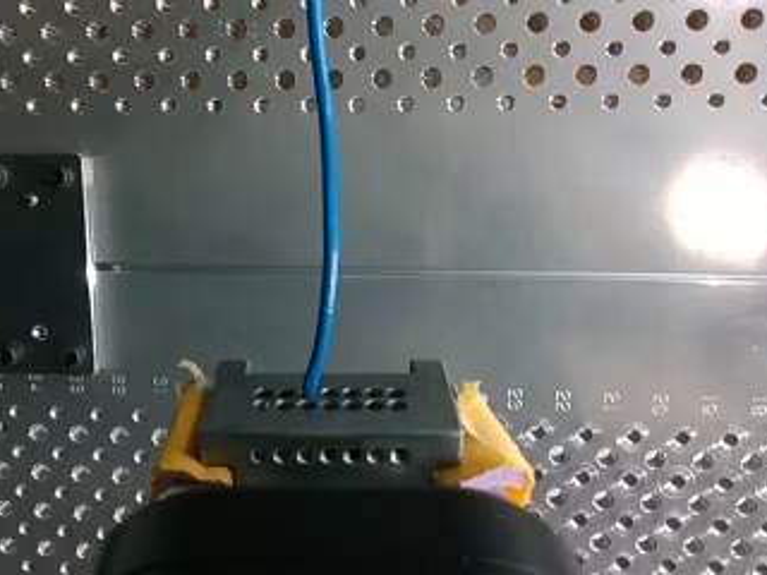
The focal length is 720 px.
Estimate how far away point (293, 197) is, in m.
0.309
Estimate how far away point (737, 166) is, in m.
0.287
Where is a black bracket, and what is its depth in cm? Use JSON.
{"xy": [29, 185], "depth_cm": 31.8}
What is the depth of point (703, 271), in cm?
29.6
